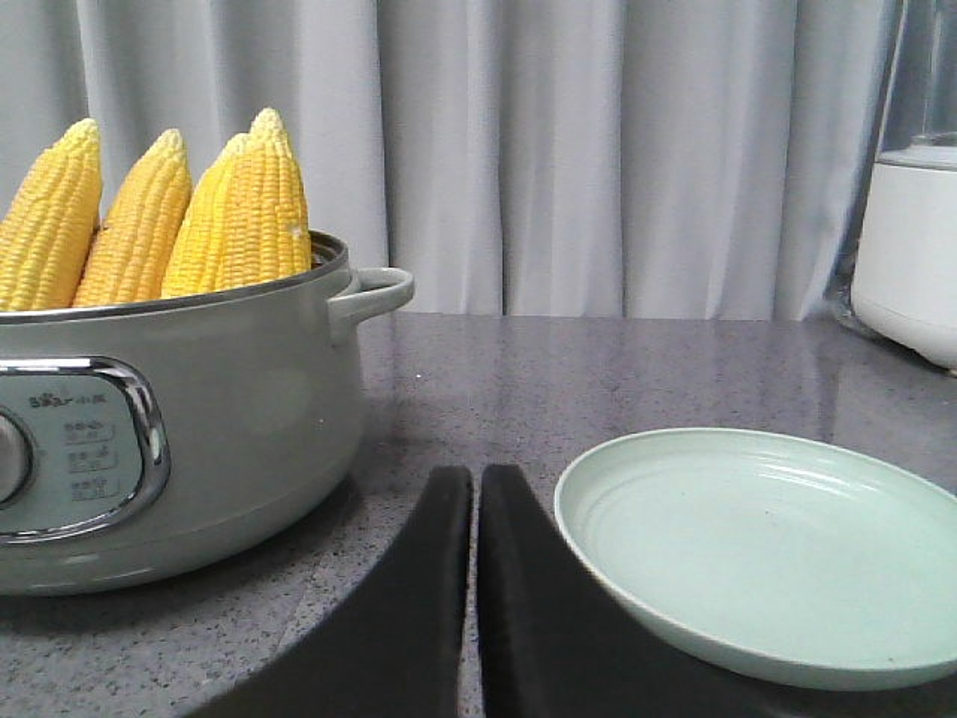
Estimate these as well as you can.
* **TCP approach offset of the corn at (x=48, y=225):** 31cm.
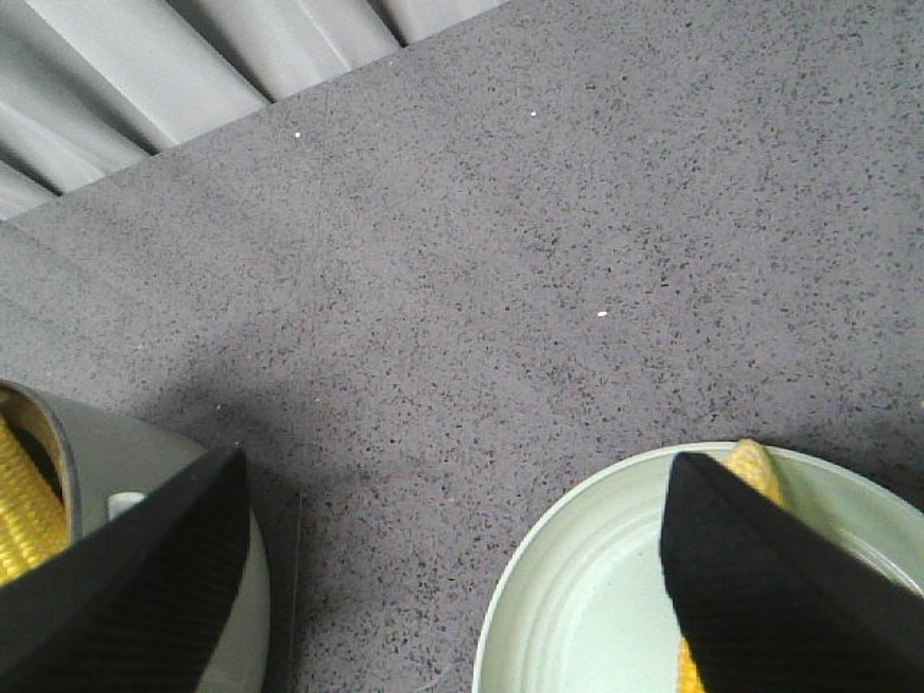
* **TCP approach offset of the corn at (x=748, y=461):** 13cm.
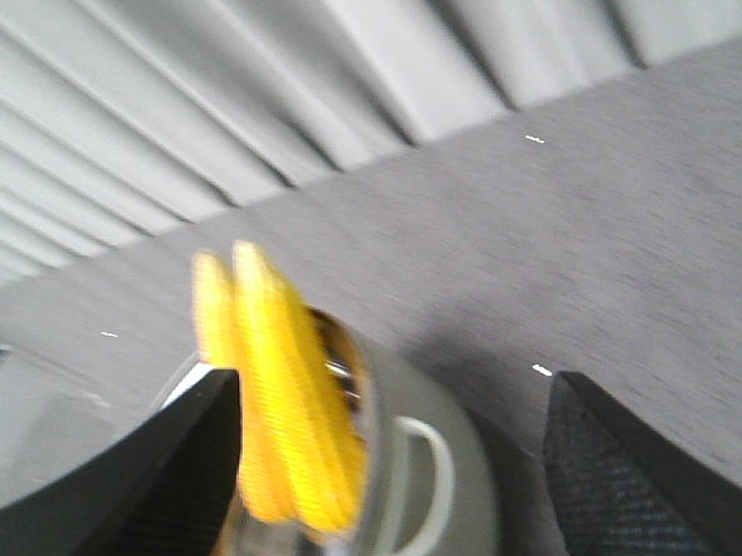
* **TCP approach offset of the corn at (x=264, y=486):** 21cm.
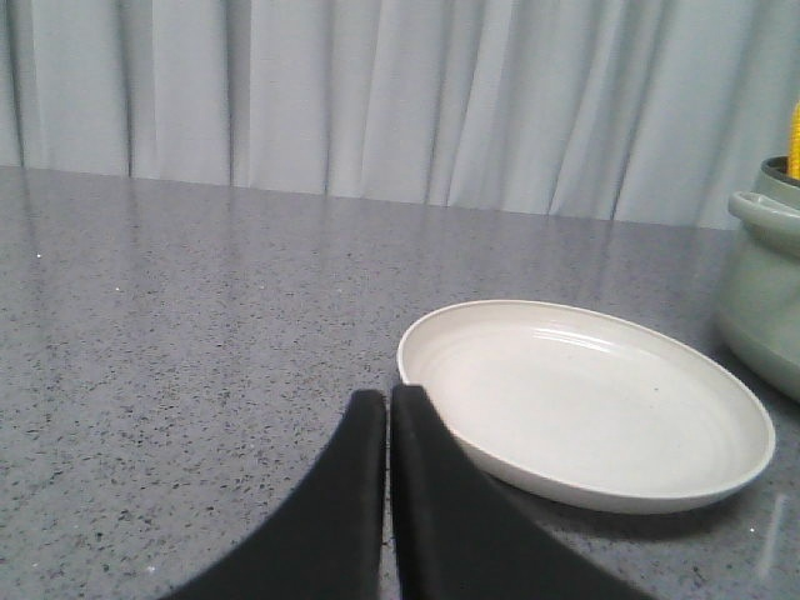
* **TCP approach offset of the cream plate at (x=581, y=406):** 20cm.
